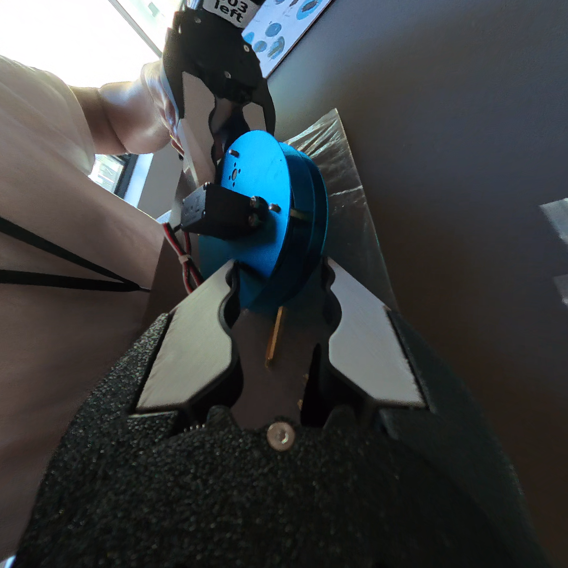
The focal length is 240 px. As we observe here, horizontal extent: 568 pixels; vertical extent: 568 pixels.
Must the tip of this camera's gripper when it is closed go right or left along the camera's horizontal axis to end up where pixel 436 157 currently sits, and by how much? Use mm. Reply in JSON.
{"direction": "right", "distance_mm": 101}

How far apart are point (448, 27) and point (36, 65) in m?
2.431

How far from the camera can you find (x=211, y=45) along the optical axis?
0.195 metres

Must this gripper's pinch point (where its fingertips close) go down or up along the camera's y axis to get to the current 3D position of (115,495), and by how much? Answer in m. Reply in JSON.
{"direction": "down", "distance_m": 0.054}

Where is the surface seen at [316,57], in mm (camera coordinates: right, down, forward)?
(36, -248, 262)

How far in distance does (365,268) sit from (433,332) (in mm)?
54

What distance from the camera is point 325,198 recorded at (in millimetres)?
139

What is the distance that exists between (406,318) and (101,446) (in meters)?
0.140

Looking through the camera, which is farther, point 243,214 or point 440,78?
point 440,78

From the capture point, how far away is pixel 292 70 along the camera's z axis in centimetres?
28.0

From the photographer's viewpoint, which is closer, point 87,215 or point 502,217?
point 502,217

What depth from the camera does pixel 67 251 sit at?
0.868 feet

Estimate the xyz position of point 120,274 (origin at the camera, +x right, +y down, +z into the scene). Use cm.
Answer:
(-21.7, -1.3, 31.7)

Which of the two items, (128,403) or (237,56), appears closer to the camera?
(128,403)

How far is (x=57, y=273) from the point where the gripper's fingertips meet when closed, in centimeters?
26.6

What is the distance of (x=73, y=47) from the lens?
1663mm

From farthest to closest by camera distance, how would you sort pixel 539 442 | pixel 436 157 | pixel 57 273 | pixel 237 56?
pixel 57 273
pixel 237 56
pixel 436 157
pixel 539 442

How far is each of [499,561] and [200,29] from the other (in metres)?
0.308

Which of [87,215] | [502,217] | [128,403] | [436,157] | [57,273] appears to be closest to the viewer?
[128,403]

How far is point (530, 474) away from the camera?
0.313 feet

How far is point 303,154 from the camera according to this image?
154 millimetres

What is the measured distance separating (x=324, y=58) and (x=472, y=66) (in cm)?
15.6

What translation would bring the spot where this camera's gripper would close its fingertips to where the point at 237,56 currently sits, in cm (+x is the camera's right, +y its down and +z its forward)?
(-3.9, -18.4, 5.6)

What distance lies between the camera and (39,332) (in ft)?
0.761

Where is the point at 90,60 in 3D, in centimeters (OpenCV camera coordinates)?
(-142.0, -163.9, 174.5)

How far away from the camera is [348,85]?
0.222m

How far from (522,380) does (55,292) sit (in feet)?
1.218
